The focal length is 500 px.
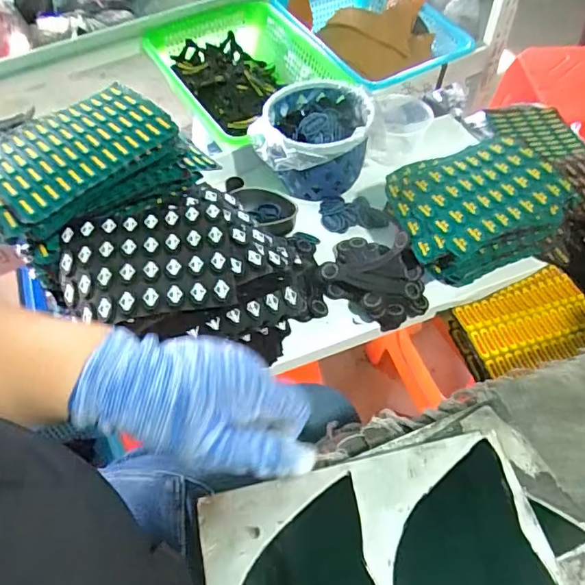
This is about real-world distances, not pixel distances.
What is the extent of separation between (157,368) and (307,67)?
93.4cm

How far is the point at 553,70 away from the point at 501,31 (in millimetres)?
199

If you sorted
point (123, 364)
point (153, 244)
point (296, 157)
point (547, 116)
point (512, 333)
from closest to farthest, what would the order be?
1. point (123, 364)
2. point (153, 244)
3. point (512, 333)
4. point (296, 157)
5. point (547, 116)

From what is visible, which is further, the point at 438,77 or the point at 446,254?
the point at 438,77

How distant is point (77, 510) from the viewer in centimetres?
22.0

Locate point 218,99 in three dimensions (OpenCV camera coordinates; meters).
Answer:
(-0.147, -0.384, 1.002)

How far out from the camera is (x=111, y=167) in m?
0.560

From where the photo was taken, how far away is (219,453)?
0.905ft

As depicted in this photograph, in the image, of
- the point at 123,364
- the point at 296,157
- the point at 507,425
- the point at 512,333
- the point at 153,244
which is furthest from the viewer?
the point at 296,157

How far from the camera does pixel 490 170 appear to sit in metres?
0.694

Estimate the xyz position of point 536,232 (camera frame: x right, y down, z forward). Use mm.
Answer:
(331, -81, 682)

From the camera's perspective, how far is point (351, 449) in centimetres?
36.3

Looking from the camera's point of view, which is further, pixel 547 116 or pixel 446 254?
pixel 547 116

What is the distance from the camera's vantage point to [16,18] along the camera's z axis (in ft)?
7.117

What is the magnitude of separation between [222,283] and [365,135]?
36.0 centimetres

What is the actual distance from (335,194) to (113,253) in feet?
1.304

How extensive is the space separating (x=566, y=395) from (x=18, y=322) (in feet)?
1.271

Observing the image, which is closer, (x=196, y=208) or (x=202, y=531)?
(x=202, y=531)

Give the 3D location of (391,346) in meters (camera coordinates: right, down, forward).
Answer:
(0.225, 0.124, 1.146)

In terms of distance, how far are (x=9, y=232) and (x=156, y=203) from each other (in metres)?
0.158

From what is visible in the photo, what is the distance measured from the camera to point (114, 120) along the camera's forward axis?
599mm

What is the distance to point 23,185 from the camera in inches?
21.34

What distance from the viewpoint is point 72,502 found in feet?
0.722
